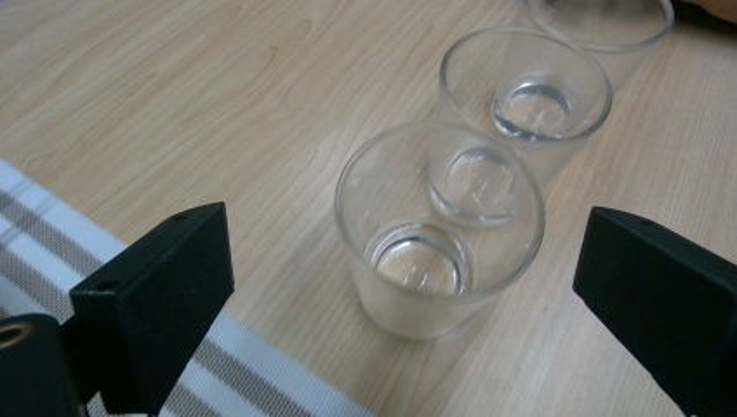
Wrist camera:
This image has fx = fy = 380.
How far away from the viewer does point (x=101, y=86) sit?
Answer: Depth: 0.286 meters.
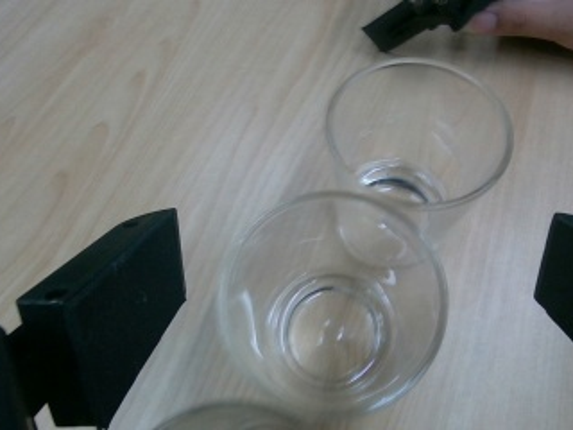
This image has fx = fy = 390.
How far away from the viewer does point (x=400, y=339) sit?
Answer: Depth: 0.191 meters.
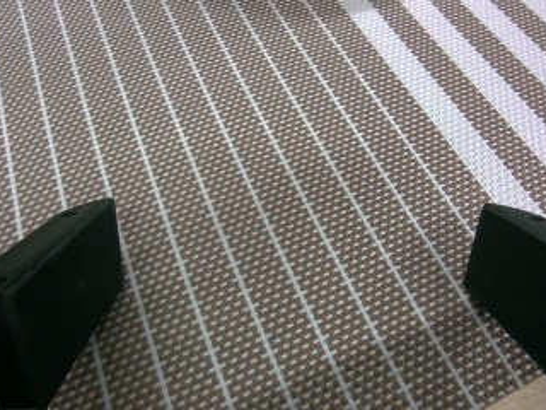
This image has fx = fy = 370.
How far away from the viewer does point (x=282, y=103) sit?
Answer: Depth: 0.123 meters.
